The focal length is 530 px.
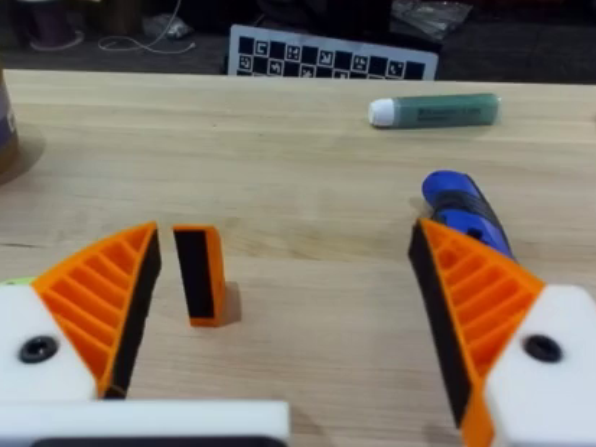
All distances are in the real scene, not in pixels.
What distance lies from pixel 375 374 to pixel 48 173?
350 millimetres

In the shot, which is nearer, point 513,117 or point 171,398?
point 171,398

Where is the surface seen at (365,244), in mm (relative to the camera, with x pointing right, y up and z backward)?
(53, -16, -420)

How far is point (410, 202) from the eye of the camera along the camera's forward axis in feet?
1.513

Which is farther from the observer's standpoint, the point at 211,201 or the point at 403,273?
the point at 211,201

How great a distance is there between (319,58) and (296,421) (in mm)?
1365

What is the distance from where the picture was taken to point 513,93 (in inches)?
24.34

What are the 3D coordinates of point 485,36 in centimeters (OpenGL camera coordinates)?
(106.6, 106.7, -301.3)

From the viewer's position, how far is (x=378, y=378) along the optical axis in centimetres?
32.9

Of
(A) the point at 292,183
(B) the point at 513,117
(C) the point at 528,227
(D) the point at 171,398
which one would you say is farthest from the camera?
(B) the point at 513,117

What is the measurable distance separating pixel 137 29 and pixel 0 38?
784 millimetres

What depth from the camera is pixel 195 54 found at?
2.918m

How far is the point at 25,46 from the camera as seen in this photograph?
298.6 centimetres

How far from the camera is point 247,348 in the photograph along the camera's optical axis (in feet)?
1.125

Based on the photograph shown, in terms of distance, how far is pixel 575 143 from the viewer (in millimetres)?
537

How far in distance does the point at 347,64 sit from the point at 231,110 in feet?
3.315

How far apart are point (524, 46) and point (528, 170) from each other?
2.775 metres

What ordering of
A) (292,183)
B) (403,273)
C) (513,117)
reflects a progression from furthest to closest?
(513,117) > (292,183) > (403,273)

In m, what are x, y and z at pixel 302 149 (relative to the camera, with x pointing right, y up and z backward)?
(0.004, 0.074, -0.523)

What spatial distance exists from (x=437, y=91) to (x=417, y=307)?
0.335 meters

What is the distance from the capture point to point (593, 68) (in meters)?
2.705

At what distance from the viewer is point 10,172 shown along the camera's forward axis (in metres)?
0.486
